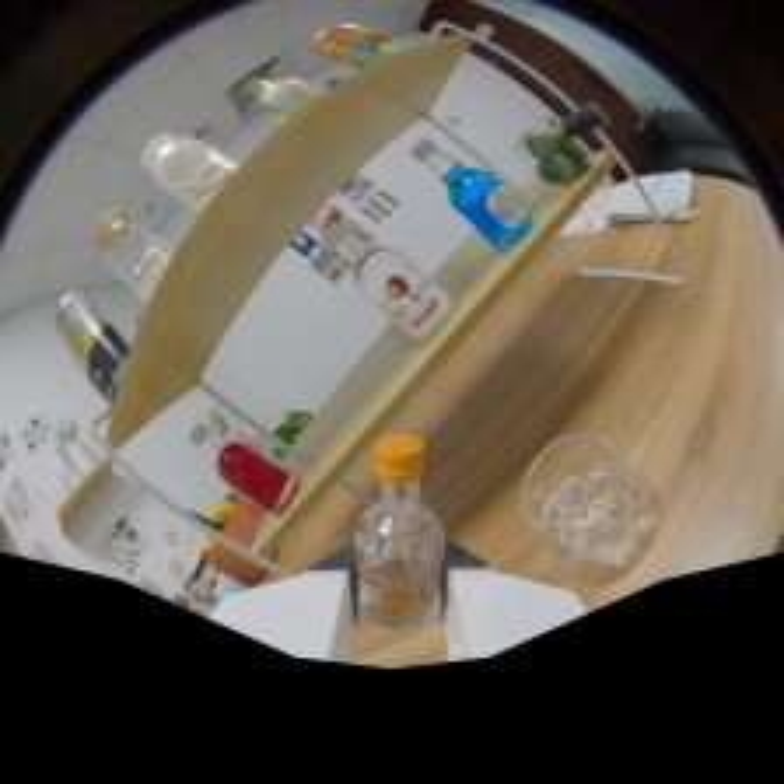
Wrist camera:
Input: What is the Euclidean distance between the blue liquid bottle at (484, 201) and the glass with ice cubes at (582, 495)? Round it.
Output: I'd say 20 cm.
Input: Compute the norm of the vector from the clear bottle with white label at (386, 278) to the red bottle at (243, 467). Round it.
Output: Straight line: 17 cm.
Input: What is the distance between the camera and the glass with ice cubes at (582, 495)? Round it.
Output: Roughly 16 cm from the viewpoint.
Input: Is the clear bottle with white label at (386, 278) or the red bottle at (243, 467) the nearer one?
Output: The clear bottle with white label is closest.
